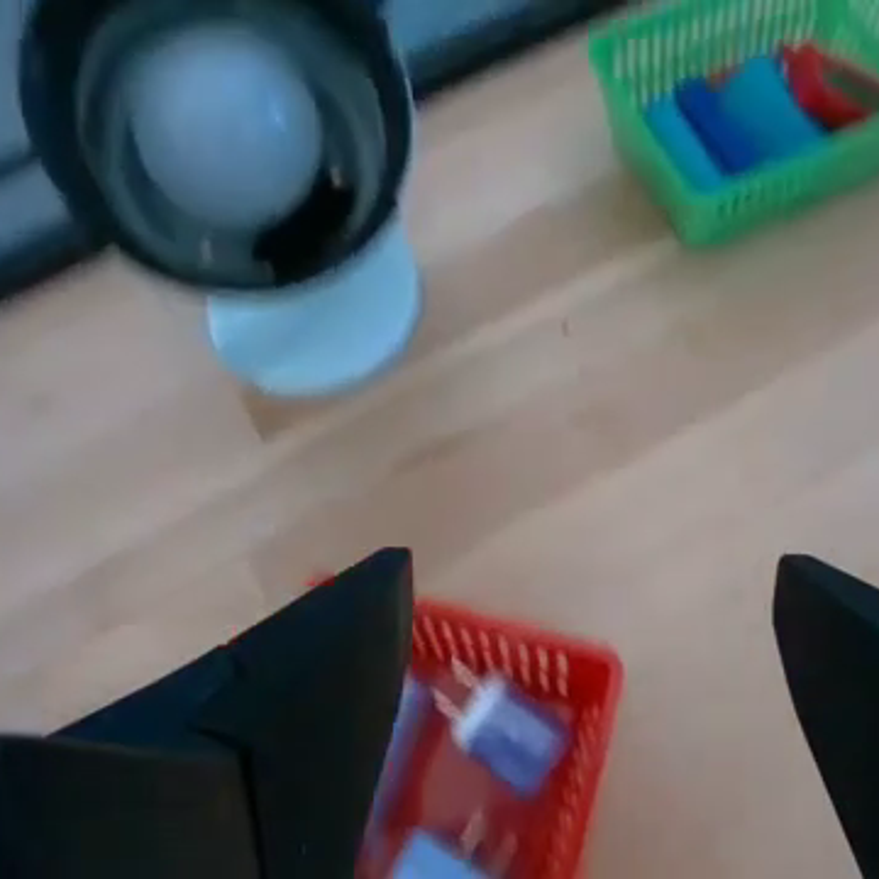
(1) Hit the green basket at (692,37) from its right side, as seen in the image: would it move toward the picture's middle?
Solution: Yes.
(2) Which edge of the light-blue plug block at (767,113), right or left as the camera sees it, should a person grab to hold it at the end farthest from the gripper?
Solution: Right.
